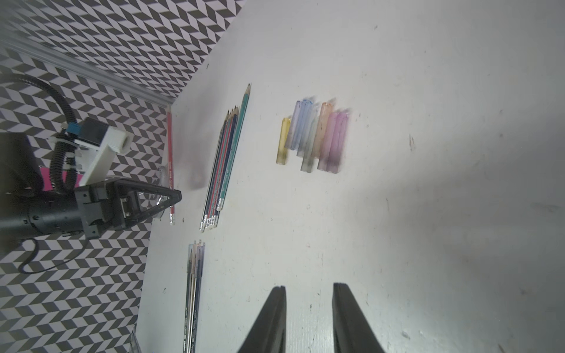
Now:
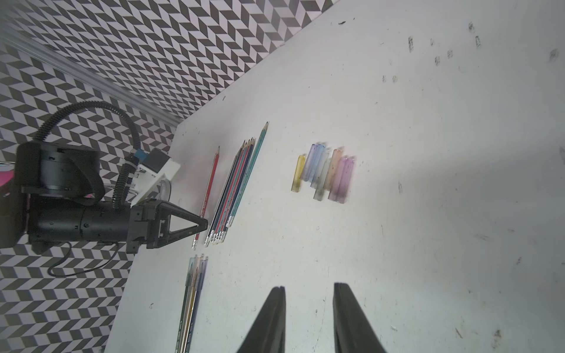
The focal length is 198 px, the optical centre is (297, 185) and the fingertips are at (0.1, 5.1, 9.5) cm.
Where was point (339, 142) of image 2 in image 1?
[329, 94]
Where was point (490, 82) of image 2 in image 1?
out of view
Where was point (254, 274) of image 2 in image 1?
[246, 261]
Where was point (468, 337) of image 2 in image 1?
out of view
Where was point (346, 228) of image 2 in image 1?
[341, 205]
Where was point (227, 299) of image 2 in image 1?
[223, 287]
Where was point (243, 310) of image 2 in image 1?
[238, 300]
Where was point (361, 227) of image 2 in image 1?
[360, 202]
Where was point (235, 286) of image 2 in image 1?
[230, 274]
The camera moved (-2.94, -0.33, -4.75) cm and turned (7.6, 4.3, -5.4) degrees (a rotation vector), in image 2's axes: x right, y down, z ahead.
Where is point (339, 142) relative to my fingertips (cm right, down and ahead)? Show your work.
Match in image 1: (329, 94)
Lens distortion: small
Corrected for the turn = (329, 94) rotated by (-7.6, -4.3, 5.4) degrees = (319, 127)
Parallax in x = 319 - 339 = -20 px
Pixels from centre = 319 - 297 = 22 px
Depth = (focal length * move right - pixels from centre * move ahead) / parallax = (198 * (-2.94) - 22 * (-4.75)) / (-20) = (-582.12 - (-104.5)) / (-20) = -477.62 / (-20) = 23.9 cm
Right of the camera ≈ 5.1 cm
Down from the camera ≈ -4.8 cm
Offset = (right, down, depth) - fingertips = (5.1, -4.8, 23.9) - (0.1, 5.1, 9.5) = (5.0, -9.9, 14.4) cm
Would closing now pinch that exact spot? no
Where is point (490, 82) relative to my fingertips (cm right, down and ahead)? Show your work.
Match in image 1: out of view, so can't triangulate
Depth ≈ 16.4 cm
Right of the camera ≈ 16.0 cm
Down from the camera ≈ -8.0 cm
Offset = (right, down, depth) - fingertips = (16.0, -8.0, 16.4) - (0.1, 5.1, 9.5) = (15.9, -13.1, 6.9) cm
Would closing now pinch that exact spot? no
